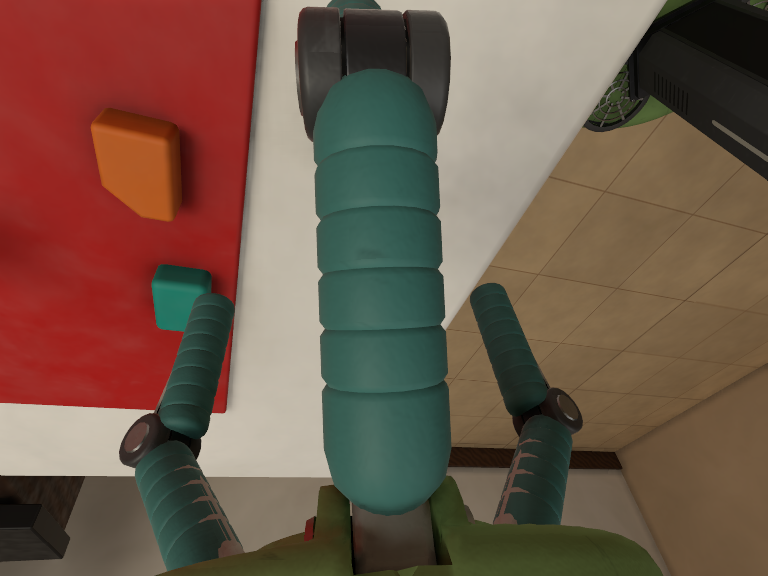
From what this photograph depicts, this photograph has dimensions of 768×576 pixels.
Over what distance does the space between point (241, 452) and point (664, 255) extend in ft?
5.017

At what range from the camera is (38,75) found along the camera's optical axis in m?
0.215

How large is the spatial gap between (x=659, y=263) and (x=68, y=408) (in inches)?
67.82

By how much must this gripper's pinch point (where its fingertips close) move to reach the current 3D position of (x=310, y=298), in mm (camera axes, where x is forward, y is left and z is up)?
(245, 59, -26)

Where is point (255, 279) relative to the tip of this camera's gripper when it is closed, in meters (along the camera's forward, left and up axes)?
(0.220, 0.102, -0.009)

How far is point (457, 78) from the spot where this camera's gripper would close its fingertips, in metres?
0.169

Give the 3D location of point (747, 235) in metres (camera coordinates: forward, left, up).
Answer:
(1.419, -1.275, 0.184)

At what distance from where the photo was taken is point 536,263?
141.7 centimetres

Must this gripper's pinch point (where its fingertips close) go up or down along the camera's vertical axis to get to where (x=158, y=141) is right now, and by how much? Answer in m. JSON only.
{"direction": "up", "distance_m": 0.065}

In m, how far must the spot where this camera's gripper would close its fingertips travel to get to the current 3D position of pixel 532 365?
0.069

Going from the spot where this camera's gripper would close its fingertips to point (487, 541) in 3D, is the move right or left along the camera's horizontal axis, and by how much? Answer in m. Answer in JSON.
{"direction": "right", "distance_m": 0.019}

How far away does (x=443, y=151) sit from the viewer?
27.9 centimetres

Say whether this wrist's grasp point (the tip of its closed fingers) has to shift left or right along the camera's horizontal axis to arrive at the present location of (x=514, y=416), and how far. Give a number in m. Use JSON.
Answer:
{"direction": "right", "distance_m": 0.050}

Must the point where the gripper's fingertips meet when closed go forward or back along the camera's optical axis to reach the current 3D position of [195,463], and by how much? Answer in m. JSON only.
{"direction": "back", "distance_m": 0.025}

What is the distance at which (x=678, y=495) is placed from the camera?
2.480 m

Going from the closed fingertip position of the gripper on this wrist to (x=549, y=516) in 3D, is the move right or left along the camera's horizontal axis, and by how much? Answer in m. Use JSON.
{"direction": "right", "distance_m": 0.046}

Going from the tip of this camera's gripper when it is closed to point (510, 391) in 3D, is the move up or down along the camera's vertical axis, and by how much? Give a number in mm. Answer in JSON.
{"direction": "down", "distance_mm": 48}

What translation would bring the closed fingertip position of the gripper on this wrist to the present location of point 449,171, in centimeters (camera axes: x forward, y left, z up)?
(16.2, -5.7, 6.7)

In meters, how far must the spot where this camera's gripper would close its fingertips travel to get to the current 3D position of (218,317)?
0.053

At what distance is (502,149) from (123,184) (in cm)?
24.5
